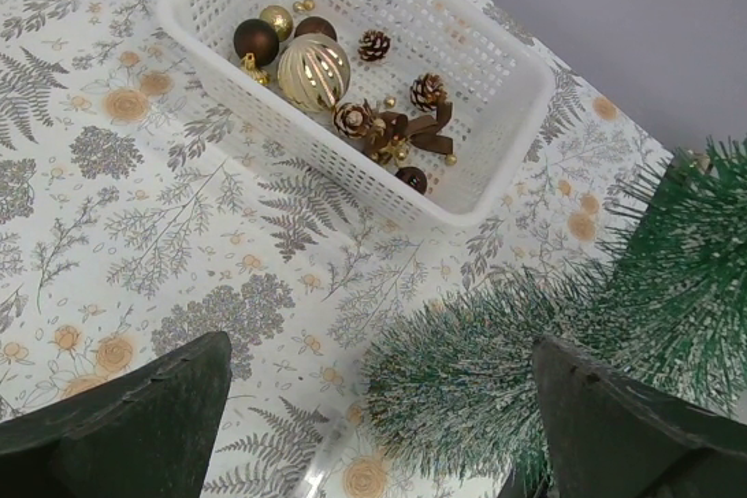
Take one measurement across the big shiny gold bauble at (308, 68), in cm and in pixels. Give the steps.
Actual size: about 7.0 cm
Endpoints: (285, 49), (342, 95)
Size in the image = sqrt((342 - 285)^2 + (95 - 49)^2) = 73 px
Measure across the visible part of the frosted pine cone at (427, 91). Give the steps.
Actual size: about 4.1 cm
Endpoints: (413, 104), (441, 80)
Size in the image = sqrt((441 - 413)^2 + (104 - 80)^2) = 37 px
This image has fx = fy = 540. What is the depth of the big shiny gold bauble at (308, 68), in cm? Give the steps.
Distance = focal length * actual size / size in the image = 540 * 7.0 / 73 = 51.8 cm
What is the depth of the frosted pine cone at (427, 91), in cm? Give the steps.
Distance = focal length * actual size / size in the image = 540 * 4.1 / 37 = 59.8 cm
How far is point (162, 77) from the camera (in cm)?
55.0
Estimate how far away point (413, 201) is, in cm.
46.8
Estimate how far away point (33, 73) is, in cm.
50.7
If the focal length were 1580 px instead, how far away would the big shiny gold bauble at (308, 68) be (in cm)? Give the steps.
Distance = focal length * actual size / size in the image = 1580 * 7.0 / 73 = 151.5 cm
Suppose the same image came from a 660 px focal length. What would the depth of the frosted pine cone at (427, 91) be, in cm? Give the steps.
Distance = focal length * actual size / size in the image = 660 * 4.1 / 37 = 73.1 cm
